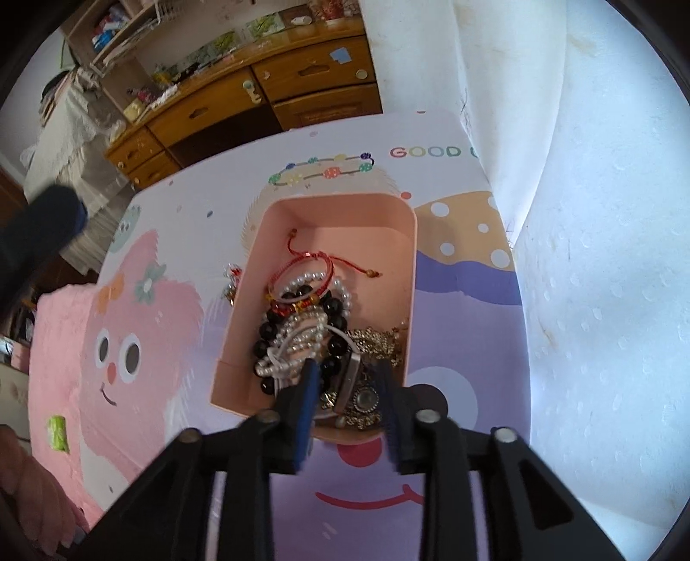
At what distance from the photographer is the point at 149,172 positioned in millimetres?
839

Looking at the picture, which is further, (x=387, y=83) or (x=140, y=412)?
(x=387, y=83)

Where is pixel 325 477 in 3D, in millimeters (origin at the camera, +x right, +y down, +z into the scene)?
(-15, 137, 168)

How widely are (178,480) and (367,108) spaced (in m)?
0.863

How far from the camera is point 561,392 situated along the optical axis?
0.359ft

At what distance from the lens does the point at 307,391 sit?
90mm

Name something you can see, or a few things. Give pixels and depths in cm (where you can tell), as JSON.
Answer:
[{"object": "bench", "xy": [453, 324], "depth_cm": 18.9}, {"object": "small watch", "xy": [365, 399], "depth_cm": 16.5}, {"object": "pink tray", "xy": [412, 258]}]

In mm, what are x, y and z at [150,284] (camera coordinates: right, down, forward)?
(-273, -18, 294)

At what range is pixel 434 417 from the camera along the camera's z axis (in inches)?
2.93

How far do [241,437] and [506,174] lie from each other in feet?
0.903

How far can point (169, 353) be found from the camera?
24.4 cm

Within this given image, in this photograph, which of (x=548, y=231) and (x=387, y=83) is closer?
(x=548, y=231)

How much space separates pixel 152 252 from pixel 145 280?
49 mm

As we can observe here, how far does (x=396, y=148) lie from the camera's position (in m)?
0.271

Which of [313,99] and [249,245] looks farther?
[313,99]

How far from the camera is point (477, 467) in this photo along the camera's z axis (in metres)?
0.062

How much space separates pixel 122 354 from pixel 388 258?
1.221 ft

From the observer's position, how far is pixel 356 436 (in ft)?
0.465
